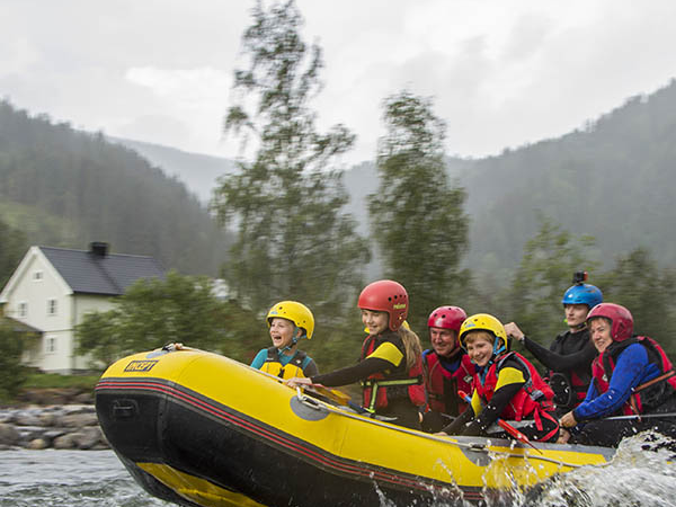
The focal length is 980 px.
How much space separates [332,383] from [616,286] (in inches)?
811

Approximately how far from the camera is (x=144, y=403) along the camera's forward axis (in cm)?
582

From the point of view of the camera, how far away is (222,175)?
83.8ft

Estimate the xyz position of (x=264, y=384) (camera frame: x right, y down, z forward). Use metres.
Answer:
(-0.45, 0.80, 5.95)

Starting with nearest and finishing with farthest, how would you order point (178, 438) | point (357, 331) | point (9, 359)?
point (178, 438), point (357, 331), point (9, 359)

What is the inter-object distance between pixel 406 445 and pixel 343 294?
18089mm

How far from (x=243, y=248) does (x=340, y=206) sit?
8.82ft

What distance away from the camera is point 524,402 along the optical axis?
6.36 m

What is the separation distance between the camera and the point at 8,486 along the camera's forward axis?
11411mm

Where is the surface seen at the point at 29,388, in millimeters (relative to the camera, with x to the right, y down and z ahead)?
(-9727, 4266, 31028)

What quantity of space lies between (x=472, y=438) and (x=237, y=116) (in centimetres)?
2057

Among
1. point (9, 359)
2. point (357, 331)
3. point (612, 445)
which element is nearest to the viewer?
point (612, 445)

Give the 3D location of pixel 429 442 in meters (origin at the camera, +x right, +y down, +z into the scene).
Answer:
(0.57, 1.18, 6.02)

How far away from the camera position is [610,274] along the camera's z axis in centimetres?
2554

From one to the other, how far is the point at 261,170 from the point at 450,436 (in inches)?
759

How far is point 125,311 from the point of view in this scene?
2784 cm

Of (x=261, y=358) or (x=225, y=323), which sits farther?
(x=225, y=323)

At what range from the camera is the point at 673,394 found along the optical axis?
6.87 meters

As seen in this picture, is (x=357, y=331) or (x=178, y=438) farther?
(x=357, y=331)

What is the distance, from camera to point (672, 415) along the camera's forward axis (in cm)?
660

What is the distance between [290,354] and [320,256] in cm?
1777

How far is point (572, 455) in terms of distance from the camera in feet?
20.2

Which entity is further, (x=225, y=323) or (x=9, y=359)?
(x=9, y=359)
